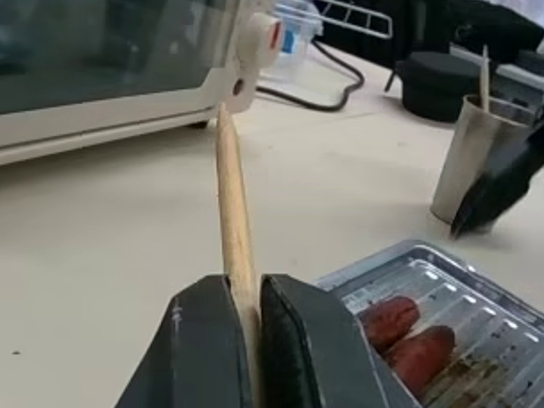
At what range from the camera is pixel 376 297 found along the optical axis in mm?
384

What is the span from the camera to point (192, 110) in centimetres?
49.4

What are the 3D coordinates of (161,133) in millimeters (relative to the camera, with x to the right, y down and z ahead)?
(-84, -52, 530)

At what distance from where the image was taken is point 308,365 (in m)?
0.07

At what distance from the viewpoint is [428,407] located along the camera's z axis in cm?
30.5

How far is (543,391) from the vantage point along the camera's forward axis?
13.47 inches

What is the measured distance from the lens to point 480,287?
0.42 meters

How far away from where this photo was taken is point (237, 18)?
50.2 cm

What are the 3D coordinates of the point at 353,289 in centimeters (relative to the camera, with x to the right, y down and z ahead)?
(4.2, 4.7, 38.4)

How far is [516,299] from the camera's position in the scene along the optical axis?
1.351ft

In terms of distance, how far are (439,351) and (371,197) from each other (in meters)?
0.21

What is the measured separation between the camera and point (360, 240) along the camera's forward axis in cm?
45.2

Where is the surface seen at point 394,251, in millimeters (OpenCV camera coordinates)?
(71, 29, 429)
